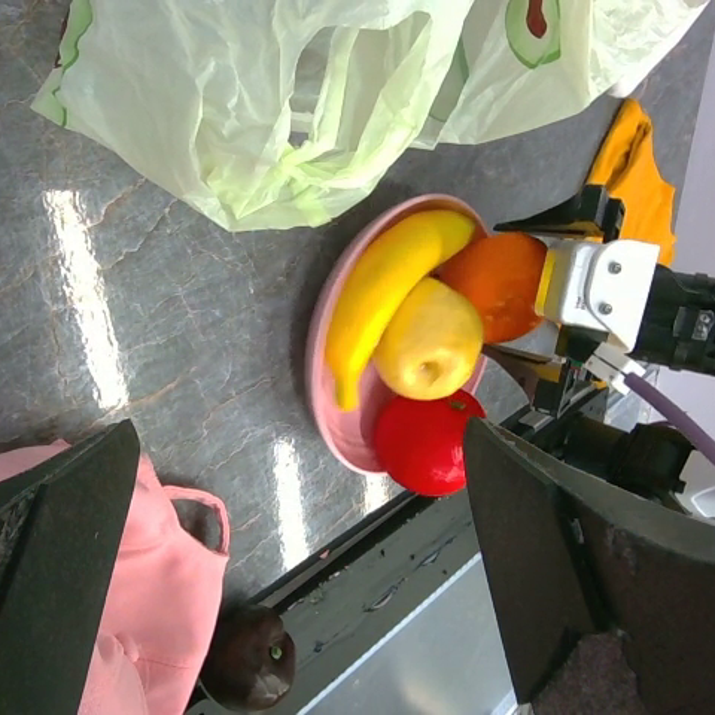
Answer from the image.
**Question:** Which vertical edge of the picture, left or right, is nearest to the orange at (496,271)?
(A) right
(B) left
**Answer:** (A) right

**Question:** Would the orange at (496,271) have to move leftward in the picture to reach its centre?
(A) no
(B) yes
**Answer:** (B) yes

